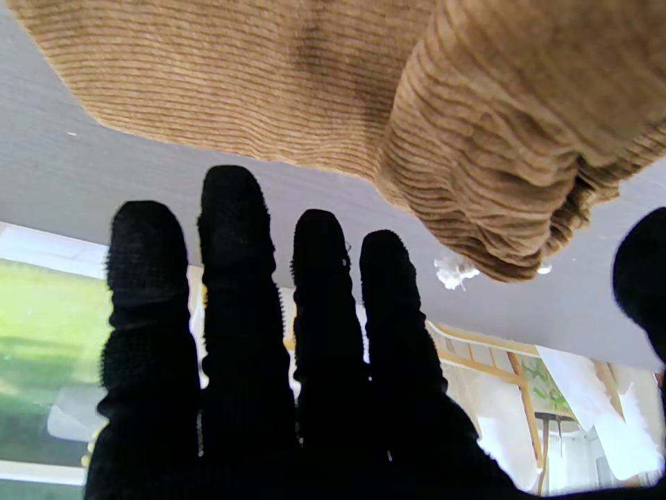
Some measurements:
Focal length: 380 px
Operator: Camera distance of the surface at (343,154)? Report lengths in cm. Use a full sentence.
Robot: In this image, the depth of the surface at (343,154) is roughly 15.6 centimeters.
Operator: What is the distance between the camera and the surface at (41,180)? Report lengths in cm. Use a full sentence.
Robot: Looking through the camera, the surface at (41,180) is about 23.6 centimeters away.
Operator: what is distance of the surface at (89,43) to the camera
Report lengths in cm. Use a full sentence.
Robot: The range from the camera to the surface at (89,43) is 11.8 centimeters.
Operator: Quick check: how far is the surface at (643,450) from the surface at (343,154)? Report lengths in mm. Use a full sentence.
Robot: The segment joining the surface at (643,450) and the surface at (343,154) has a length of 785 millimeters.
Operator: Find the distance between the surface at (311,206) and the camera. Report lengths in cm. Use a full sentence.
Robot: From the lens, the surface at (311,206) is about 22.7 centimeters away.
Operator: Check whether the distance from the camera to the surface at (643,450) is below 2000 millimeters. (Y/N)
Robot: Y.
